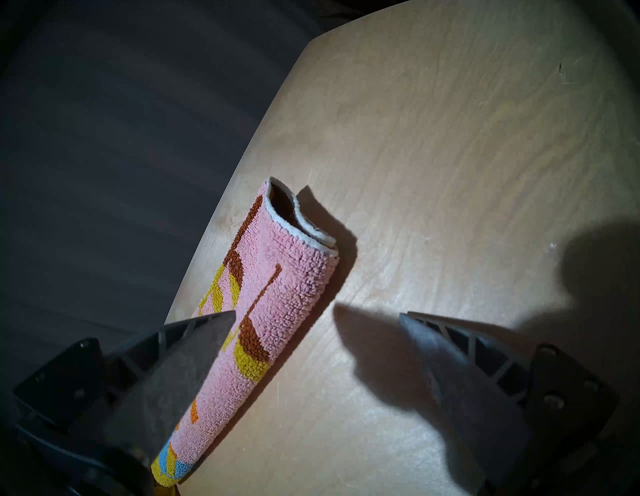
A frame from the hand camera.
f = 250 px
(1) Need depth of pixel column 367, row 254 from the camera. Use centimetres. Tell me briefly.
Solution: Pixel column 367, row 254 lies at roughly 15.6 centimetres from the camera.
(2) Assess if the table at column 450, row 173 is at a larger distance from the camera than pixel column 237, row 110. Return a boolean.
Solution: false
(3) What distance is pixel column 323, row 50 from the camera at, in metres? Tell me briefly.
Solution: The distance between the lens and pixel column 323, row 50 is 0.323 metres.
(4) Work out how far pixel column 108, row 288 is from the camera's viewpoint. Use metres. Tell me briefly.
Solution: From the viewpoint of this photo, pixel column 108, row 288 is 0.845 metres away.
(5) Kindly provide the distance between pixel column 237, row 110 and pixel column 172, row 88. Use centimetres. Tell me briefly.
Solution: The 3D distance between pixel column 237, row 110 and pixel column 172, row 88 comes to 22.1 centimetres.
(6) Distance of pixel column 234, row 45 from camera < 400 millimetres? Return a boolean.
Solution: false
